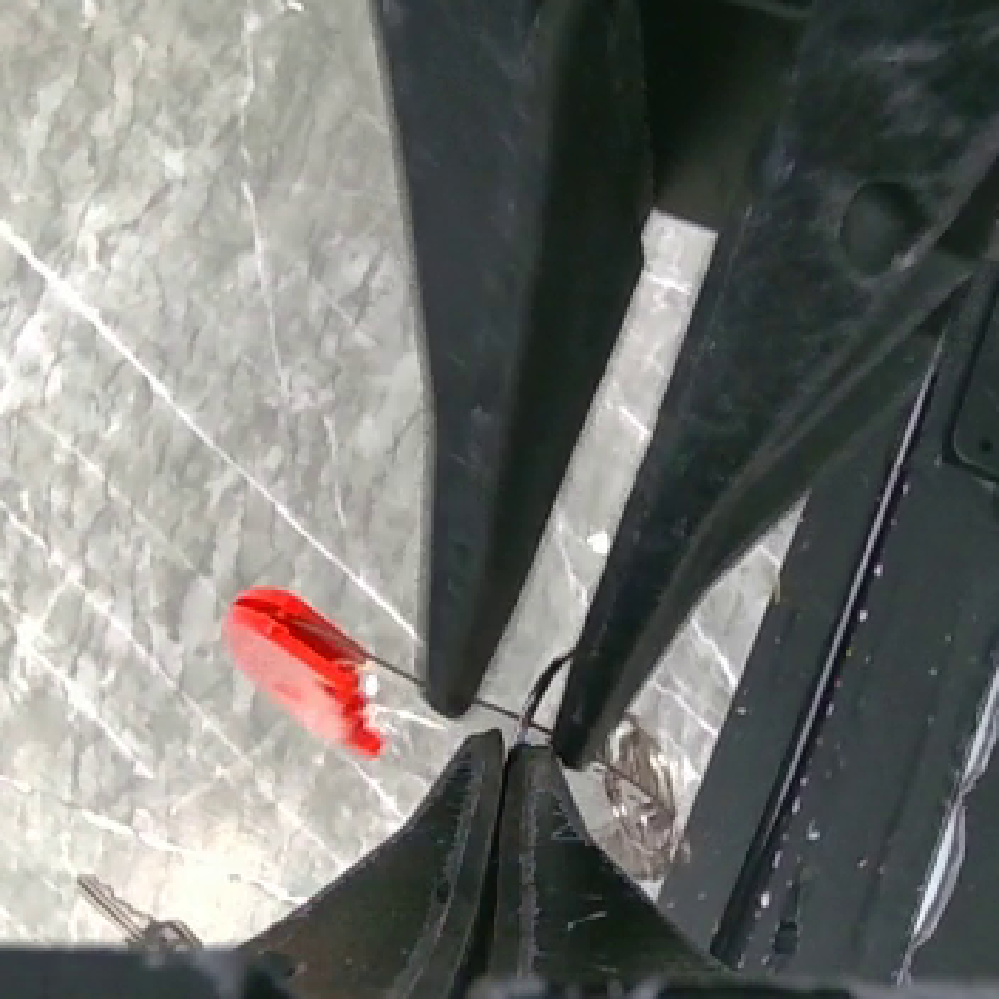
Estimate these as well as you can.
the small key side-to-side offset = left 15.4 cm
